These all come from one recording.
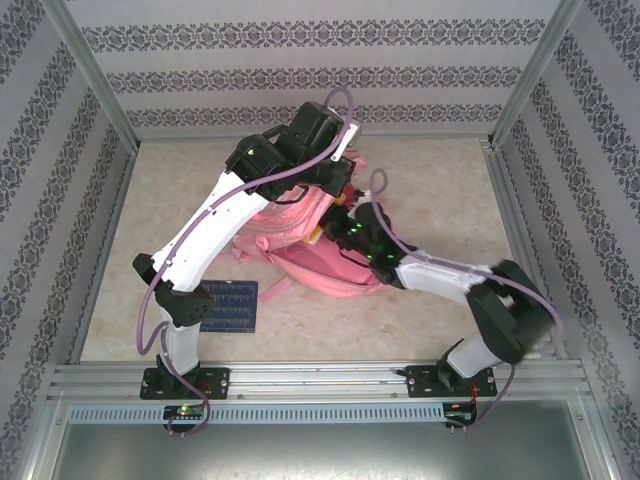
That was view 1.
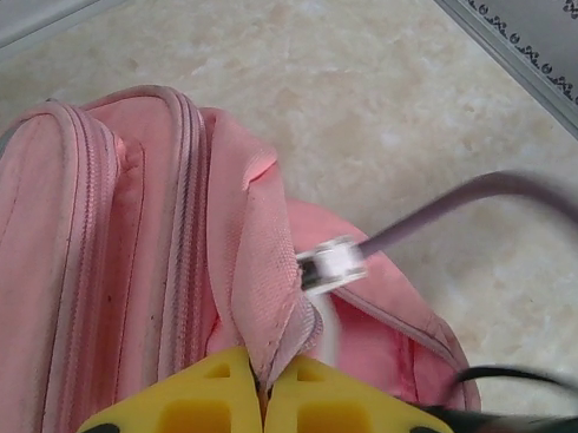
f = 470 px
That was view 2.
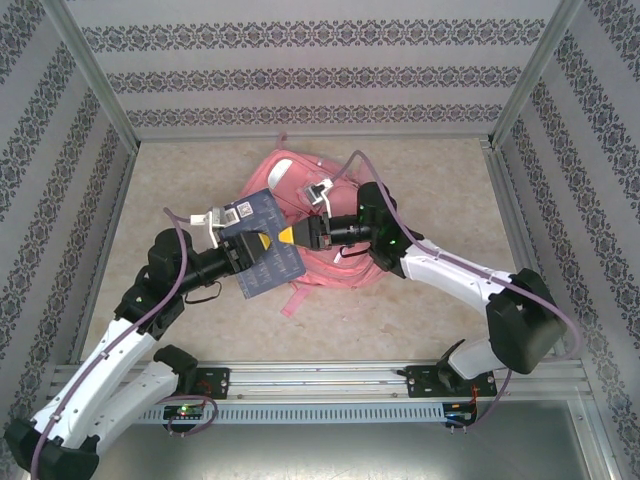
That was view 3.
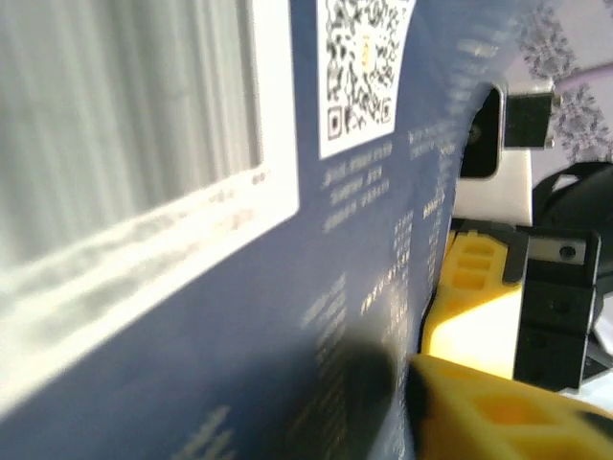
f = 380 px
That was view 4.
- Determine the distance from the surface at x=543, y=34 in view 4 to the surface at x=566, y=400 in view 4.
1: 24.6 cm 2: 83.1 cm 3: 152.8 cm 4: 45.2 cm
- 2
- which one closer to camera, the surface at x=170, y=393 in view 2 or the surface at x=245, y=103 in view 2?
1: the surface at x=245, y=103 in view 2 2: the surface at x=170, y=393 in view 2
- 2
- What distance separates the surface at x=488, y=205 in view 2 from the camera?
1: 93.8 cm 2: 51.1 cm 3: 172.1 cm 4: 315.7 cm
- 2
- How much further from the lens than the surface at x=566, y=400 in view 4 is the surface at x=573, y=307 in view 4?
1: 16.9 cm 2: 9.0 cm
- 2
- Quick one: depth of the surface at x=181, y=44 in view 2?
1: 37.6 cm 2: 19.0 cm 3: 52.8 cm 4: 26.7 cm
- 3
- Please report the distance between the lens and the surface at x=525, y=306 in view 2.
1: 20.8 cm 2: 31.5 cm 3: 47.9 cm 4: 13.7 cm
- 3
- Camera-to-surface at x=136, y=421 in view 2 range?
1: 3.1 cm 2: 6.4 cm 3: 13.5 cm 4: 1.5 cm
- 2
